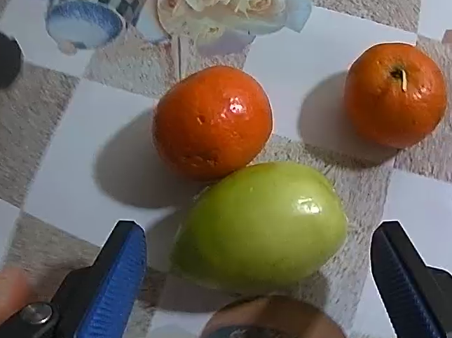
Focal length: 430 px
### What's the minimum gripper opening that fits around the smooth light-green oval fruit seen at (270, 223), in m?
0.050

### Find the distance between the smooth light-green oval fruit seen at (270, 223) and the camera. Report lengths in m.
0.113

